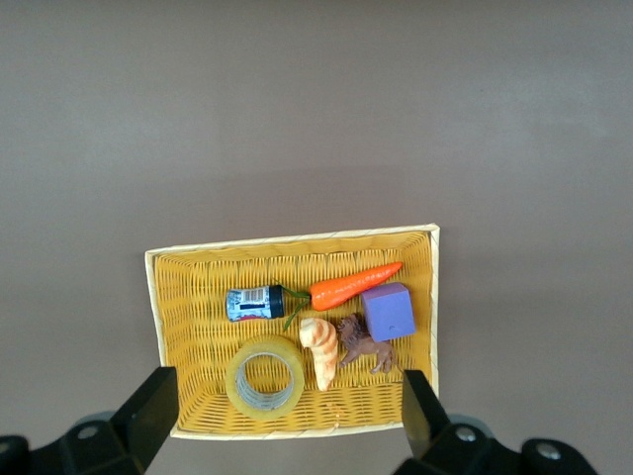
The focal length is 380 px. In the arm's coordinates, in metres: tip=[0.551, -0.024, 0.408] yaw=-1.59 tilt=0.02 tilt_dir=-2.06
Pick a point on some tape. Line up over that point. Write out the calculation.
Tape: pixel (264, 406)
Going straight down, the gripper lands at: (302, 249)
Error right in the image ≈ -0.059 m
Error up in the image ≈ -0.226 m
Image right, in the arm's axes = (cos(yaw), sin(yaw)) = (cos(-1.59), sin(-1.59)) = (-0.019, -1.000)
Image up, in the arm's axes = (-sin(yaw), cos(yaw)) = (1.000, -0.019)
Move = error right × image right + error up × image up = -0.059 × (-0.019, -1.000) + (-0.226) × (1.000, -0.019) = (-0.225, 0.063) m
New position = tip + move = (0.551, -0.024) + (-0.225, 0.063) = (0.326, 0.039) m
Distance to move = √((-0.225)² + 0.063²) = 0.234 m
Lined up already (within 0.02 m)? 0.234 ≥ 0.02, so no
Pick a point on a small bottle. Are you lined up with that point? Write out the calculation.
Small bottle: pixel (260, 302)
Going straight down, the gripper lands at: (302, 249)
Error right in the image ≈ -0.060 m
Error up in the image ≈ -0.072 m
Image right, in the arm's axes = (cos(yaw), sin(yaw)) = (cos(-1.59), sin(-1.59)) = (-0.019, -1.000)
Image up, in the arm's axes = (-sin(yaw), cos(yaw)) = (1.000, -0.019)
Move = error right × image right + error up × image up = -0.060 × (-0.019, -1.000) + (-0.072) × (1.000, -0.019) = (-0.071, 0.061) m
New position = tip + move = (0.551, -0.024) + (-0.071, 0.061) = (0.480, 0.037) m
Distance to move = √((-0.071)² + 0.061²) = 0.094 m
Lined up (within 0.02 m)? 0.094 ≥ 0.02, so no
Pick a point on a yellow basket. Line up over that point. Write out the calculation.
Yellow basket: pixel (190, 277)
Going straight down, the gripper lands at: (302, 249)
Error right in the image ≈ -0.167 m
Error up in the image ≈ -0.045 m
Image right, in the arm's axes = (cos(yaw), sin(yaw)) = (cos(-1.59), sin(-1.59)) = (-0.019, -1.000)
Image up, in the arm's axes = (-sin(yaw), cos(yaw)) = (1.000, -0.019)
Move = error right × image right + error up × image up = -0.167 × (-0.019, -1.000) + (-0.045) × (1.000, -0.019) = (-0.042, 0.168) m
New position = tip + move = (0.551, -0.024) + (-0.042, 0.168) = (0.509, 0.144) m
Distance to move = √((-0.042)² + 0.168²) = 0.173 m
Lined up already (within 0.02 m)? 0.173 ≥ 0.02, so no
